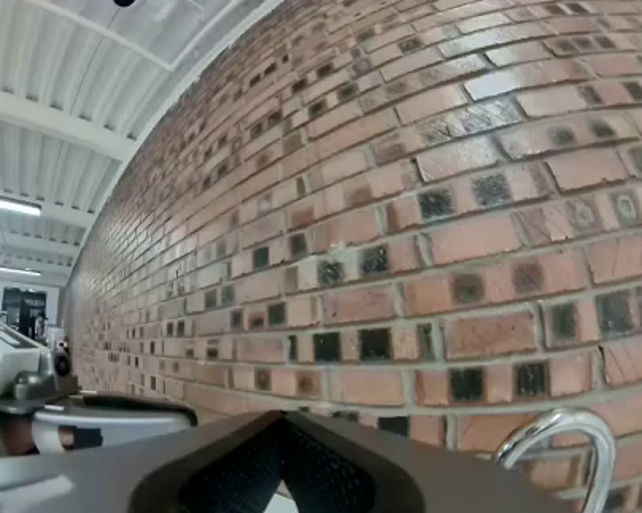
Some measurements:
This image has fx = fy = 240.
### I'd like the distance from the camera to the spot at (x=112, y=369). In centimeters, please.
90.4 centimeters

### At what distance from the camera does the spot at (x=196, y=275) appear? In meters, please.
0.589 meters

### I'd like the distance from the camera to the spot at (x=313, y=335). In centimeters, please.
37.3 centimeters

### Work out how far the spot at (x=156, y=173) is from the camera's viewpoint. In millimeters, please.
987 millimeters

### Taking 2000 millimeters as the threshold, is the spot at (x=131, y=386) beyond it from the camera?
No

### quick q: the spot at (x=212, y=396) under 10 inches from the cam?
No

